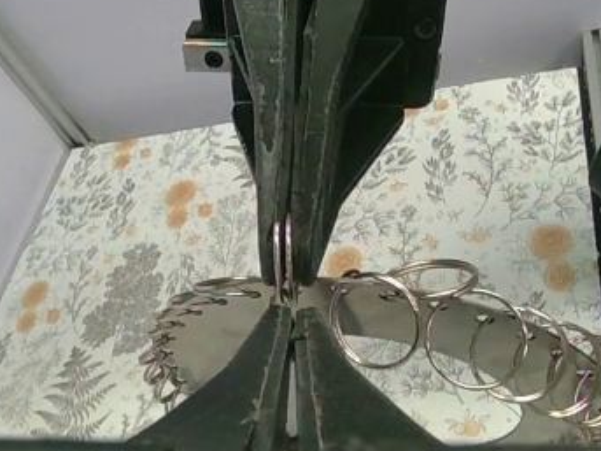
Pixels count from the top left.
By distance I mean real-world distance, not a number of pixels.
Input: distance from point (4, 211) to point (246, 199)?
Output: 0.356 meters.
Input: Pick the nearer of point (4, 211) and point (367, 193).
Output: Point (367, 193).
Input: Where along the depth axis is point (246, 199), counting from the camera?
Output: 0.818 meters.
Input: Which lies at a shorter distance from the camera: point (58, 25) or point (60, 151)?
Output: Point (58, 25).
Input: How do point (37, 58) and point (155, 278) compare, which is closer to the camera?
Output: Point (155, 278).
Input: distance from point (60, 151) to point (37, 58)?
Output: 0.147 meters.
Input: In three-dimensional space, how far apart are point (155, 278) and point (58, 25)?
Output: 0.374 meters.
